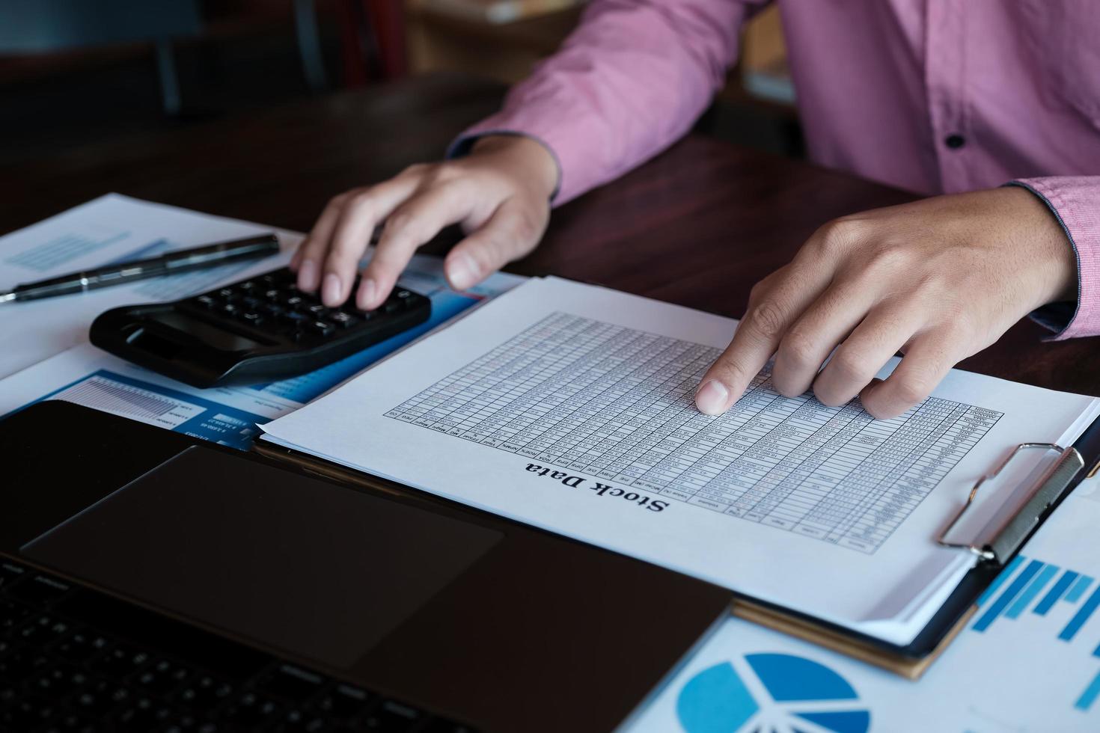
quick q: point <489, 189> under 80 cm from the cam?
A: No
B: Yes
A: No
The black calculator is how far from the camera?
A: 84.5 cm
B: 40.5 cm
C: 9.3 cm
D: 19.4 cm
A: 84.5 cm
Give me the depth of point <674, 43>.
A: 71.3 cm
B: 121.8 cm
B: 121.8 cm
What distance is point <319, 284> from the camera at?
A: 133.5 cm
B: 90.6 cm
B: 90.6 cm
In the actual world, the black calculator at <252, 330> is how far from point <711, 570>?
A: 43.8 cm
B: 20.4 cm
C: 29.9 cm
C: 29.9 cm
